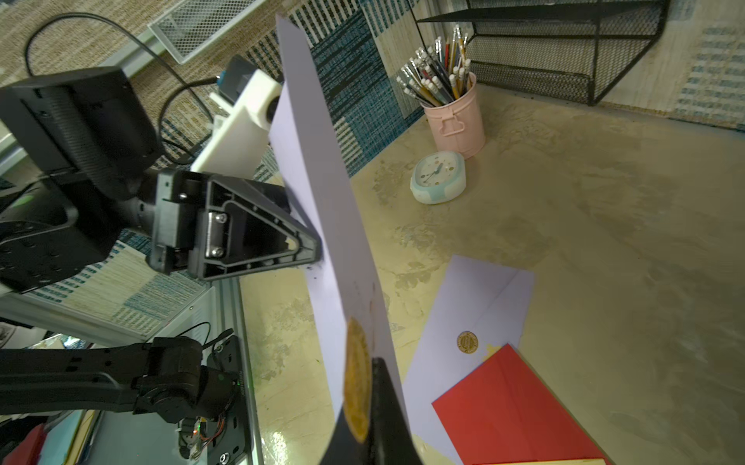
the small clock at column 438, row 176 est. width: 3.7 inches
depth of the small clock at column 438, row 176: 18.2 inches
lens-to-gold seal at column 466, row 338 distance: 12.9 inches
